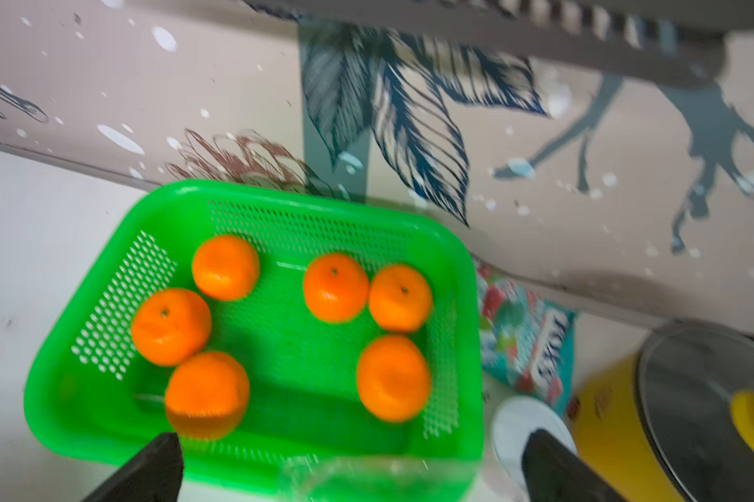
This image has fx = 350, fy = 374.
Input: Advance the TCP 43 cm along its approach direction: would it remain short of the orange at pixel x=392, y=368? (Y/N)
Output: N.
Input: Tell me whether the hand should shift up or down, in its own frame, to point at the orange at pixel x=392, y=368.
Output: down
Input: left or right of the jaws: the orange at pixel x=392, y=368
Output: right
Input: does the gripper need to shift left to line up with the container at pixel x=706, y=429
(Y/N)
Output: N.
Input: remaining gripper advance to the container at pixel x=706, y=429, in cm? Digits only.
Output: 11.9
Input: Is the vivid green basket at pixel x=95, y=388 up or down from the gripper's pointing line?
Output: down
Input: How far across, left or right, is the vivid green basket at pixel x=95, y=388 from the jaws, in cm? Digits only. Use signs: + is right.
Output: -24.3
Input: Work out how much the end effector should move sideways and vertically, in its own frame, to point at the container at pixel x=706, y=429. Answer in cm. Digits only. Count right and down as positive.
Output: [26.7, 14.4]
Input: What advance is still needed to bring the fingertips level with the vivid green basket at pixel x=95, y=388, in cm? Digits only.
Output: 17.2
